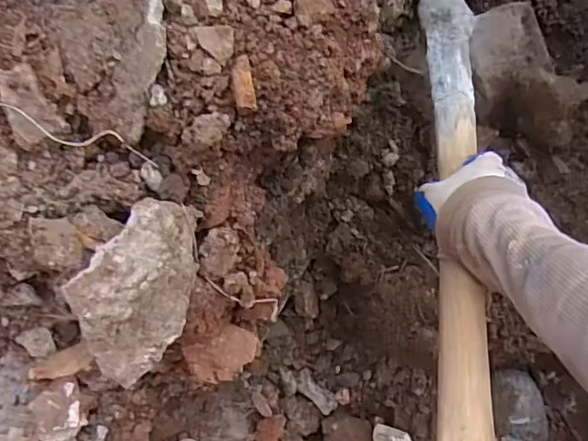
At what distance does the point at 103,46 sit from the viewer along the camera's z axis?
0.417m

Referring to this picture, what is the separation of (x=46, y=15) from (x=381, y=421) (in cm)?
64.5

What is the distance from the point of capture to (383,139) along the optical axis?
683 mm

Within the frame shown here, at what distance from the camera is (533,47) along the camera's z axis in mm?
635

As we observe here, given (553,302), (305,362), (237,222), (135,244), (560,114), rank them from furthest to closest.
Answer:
(305,362)
(560,114)
(237,222)
(135,244)
(553,302)

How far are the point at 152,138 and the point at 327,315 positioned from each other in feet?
1.350

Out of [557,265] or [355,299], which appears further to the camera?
[355,299]

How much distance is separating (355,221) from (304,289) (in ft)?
0.355

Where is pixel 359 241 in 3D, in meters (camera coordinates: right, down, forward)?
(0.081, 0.025, 0.698)

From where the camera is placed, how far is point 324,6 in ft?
1.353

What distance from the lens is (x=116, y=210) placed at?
447mm

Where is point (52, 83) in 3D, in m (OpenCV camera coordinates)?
(-0.186, -0.105, 0.435)

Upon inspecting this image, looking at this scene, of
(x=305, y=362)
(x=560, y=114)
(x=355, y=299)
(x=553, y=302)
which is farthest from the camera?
(x=305, y=362)

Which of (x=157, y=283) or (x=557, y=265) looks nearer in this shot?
(x=557, y=265)

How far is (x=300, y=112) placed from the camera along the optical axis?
42.5 centimetres

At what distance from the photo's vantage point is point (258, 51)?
1.353ft

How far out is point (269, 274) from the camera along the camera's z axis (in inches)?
20.16

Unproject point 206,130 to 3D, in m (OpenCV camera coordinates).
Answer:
(-0.063, -0.065, 0.410)

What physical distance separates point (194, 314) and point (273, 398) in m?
0.323

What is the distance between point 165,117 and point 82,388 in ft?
1.148

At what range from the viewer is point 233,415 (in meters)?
0.749

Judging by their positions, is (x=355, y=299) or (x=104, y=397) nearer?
(x=104, y=397)

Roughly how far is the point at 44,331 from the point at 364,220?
38.4cm
